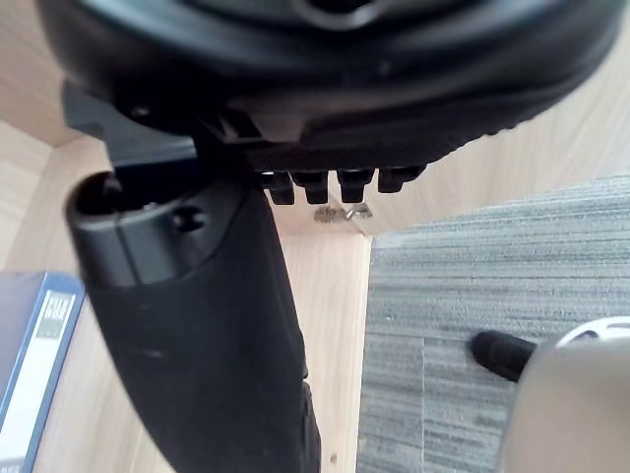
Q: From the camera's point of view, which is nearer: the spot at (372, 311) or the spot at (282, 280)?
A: The spot at (282, 280)
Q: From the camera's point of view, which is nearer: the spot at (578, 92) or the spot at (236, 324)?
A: The spot at (236, 324)
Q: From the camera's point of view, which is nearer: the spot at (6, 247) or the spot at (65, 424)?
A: The spot at (65, 424)
